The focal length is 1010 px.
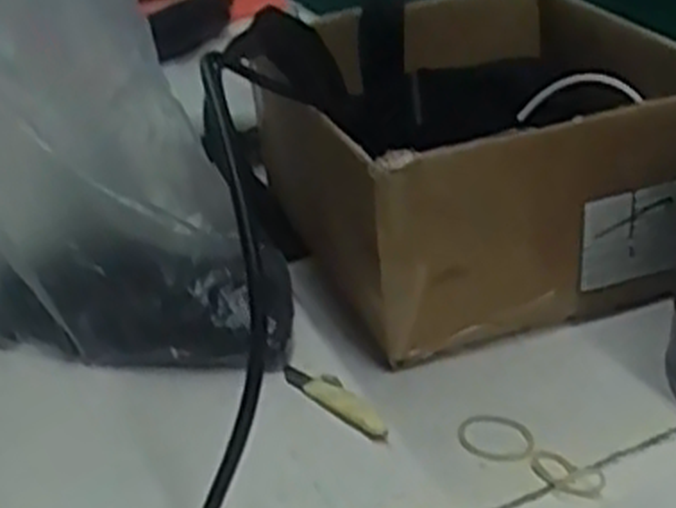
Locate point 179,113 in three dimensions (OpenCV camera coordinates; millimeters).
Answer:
(-80, -71, 518)

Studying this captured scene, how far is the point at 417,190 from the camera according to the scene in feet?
1.375

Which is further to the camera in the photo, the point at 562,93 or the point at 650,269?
the point at 562,93

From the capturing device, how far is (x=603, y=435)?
406 mm

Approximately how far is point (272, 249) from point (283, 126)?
7.4cm

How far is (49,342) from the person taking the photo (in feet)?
1.653

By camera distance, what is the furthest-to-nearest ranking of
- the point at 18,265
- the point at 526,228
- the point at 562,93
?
the point at 562,93 → the point at 18,265 → the point at 526,228

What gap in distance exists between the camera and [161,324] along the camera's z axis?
19.16 inches

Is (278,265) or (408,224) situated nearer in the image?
(408,224)

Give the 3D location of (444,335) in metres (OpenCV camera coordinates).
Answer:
(0.049, 0.037, 0.457)

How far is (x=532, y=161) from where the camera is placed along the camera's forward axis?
1.419ft

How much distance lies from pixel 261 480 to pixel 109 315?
13.1 cm

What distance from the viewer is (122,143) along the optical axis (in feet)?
1.594

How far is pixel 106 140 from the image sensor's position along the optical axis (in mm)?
483

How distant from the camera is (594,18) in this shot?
53.7 cm

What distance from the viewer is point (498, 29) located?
61.8 cm

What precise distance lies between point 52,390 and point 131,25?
18.6 cm

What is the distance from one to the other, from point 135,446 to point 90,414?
0.031 m

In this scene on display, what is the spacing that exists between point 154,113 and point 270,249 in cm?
9.2

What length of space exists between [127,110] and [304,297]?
0.129 meters

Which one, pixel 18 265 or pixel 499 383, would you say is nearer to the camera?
pixel 499 383

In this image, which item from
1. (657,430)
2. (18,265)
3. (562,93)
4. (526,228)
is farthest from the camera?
(562,93)

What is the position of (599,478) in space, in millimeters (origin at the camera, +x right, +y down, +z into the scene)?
(102, 87, 384)
